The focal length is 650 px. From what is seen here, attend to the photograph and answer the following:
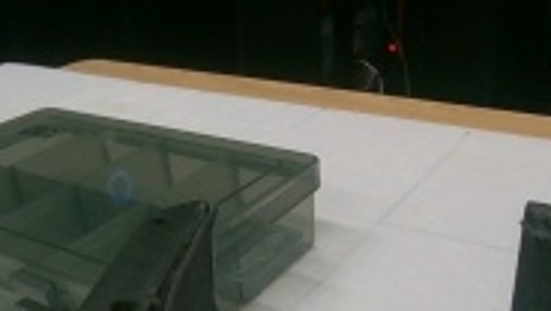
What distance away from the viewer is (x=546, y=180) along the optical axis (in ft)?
1.227

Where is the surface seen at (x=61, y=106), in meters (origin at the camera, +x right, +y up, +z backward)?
(-0.181, 0.040, -0.574)

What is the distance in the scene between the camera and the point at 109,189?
32.8 cm

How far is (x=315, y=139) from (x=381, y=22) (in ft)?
5.564

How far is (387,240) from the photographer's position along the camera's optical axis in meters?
0.324

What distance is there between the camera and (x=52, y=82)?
0.640 metres

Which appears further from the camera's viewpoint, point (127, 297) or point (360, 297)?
point (360, 297)

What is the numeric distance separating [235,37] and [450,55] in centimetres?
58.8

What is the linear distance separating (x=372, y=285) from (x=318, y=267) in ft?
0.097

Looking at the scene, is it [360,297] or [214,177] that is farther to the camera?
[214,177]

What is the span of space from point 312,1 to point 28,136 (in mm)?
1478

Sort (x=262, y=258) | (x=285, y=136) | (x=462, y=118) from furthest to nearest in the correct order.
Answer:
(x=462, y=118) > (x=285, y=136) > (x=262, y=258)

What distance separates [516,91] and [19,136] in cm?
158.8

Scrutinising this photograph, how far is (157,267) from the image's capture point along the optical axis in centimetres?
8.3

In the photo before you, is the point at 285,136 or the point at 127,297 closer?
the point at 127,297

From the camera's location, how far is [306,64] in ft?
6.022

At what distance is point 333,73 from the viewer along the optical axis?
1974mm

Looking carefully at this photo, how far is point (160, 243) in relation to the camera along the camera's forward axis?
0.090 metres

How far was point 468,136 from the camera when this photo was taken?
1.453 ft

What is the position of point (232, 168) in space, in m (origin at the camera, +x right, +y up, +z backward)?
(-0.021, -0.008, -0.333)

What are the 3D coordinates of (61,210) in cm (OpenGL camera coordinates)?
(-9.9, -2.6, -30.6)

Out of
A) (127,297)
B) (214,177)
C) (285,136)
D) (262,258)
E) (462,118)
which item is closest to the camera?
(127,297)

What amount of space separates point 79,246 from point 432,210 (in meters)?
0.186
